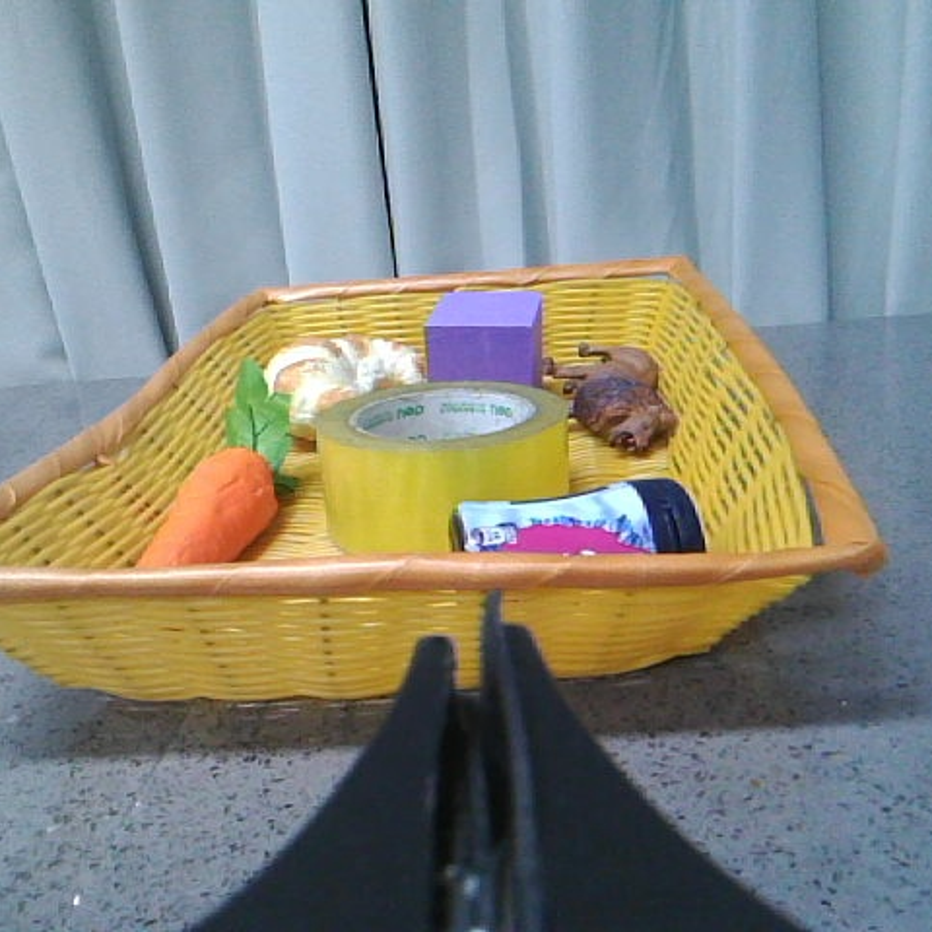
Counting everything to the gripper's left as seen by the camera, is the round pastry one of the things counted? yes
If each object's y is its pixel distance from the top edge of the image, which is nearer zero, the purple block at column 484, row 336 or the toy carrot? the purple block
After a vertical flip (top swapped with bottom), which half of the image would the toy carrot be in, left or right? left
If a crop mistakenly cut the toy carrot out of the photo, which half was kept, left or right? right
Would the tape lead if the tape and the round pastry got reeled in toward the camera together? yes
